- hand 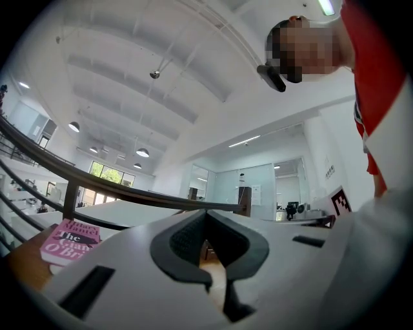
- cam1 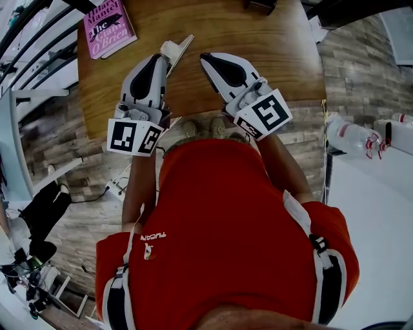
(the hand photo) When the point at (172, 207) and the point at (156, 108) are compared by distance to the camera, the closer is the point at (172, 207).
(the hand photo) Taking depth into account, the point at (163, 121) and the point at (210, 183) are 3.57m apart.
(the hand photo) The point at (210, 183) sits 4.63m from the camera.
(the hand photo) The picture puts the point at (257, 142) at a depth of 3.62m.
